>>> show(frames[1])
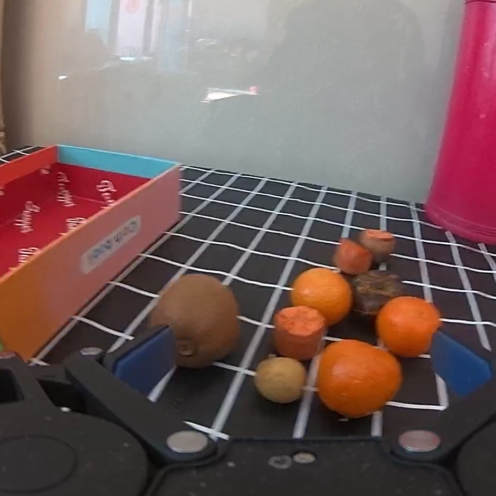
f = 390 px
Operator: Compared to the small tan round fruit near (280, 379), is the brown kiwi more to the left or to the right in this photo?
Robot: left
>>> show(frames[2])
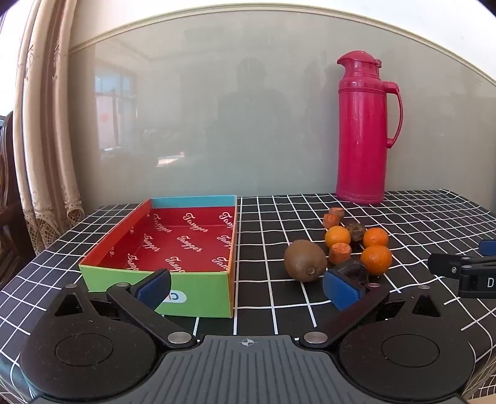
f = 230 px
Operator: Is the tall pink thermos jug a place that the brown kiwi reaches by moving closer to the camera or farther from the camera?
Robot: farther
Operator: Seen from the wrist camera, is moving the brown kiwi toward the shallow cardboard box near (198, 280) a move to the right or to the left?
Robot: left
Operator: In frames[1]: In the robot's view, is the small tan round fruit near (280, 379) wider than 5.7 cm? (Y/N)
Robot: N
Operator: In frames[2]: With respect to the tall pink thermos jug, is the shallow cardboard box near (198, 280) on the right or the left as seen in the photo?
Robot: left
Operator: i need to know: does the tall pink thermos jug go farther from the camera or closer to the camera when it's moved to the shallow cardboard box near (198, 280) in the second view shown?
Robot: closer
